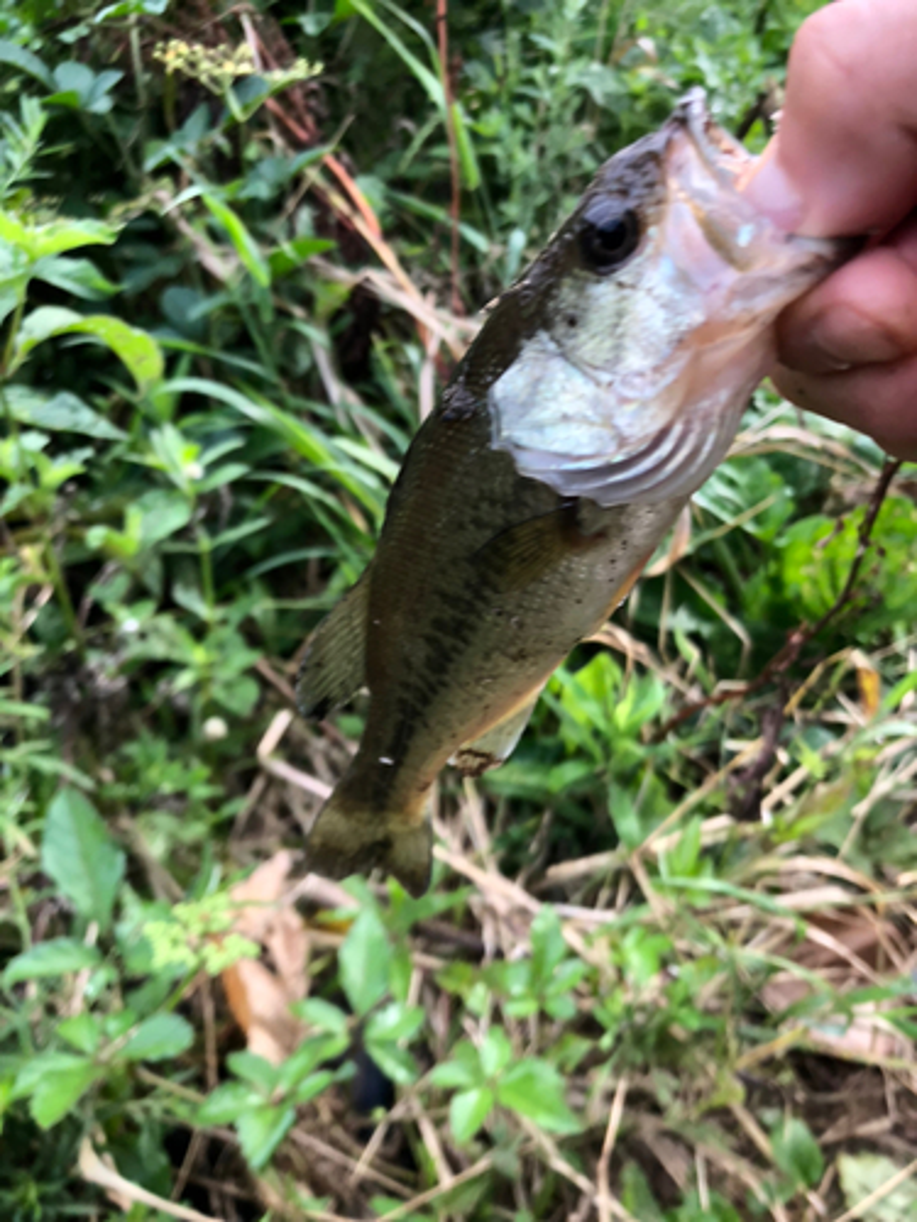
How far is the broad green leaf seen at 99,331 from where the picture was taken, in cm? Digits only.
38.6

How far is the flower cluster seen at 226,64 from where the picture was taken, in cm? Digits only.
41.0

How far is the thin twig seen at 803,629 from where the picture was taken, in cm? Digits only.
38.9

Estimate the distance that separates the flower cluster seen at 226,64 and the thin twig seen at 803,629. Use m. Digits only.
0.315

